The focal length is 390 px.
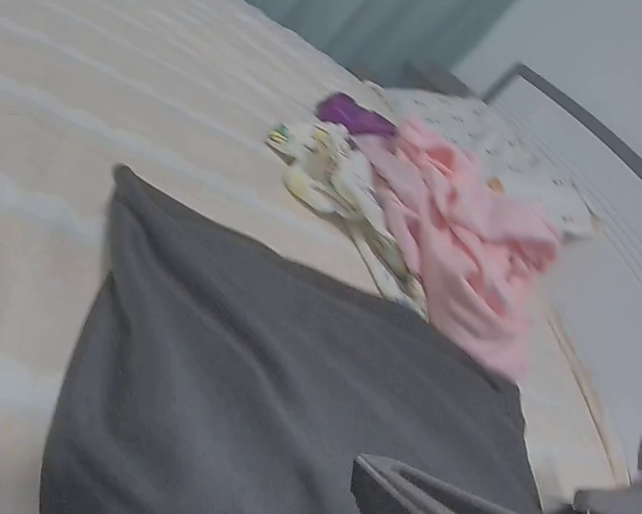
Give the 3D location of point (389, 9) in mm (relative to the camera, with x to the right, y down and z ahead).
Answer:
(329, -961, 1483)

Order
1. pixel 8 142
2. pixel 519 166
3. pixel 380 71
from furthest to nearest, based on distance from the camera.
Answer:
pixel 380 71, pixel 519 166, pixel 8 142

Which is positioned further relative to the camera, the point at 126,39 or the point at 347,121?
the point at 347,121

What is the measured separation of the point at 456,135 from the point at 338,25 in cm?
70.8

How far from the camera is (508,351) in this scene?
1.100 feet

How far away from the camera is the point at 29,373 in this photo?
0.297ft

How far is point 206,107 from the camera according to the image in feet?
0.989

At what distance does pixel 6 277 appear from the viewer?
10.1 centimetres

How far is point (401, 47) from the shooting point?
1641mm

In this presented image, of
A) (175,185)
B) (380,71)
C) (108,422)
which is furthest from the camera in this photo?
(380,71)

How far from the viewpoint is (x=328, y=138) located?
36.6 centimetres

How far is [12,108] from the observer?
145 mm

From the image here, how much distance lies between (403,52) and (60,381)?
186.4cm

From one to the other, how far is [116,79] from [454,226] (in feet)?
0.871

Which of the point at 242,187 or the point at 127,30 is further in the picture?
the point at 127,30

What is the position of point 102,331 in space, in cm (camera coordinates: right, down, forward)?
(-6.9, 2.4, 11.1)

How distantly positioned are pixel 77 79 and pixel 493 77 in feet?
5.456

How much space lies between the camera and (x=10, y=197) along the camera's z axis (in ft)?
0.390

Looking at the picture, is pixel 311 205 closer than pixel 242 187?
No

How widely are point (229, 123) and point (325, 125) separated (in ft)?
0.362

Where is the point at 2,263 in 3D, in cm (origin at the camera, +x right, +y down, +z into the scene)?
(-10.5, 0.1, 10.2)

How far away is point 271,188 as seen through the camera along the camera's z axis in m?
0.288

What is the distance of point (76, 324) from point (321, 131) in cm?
31.1
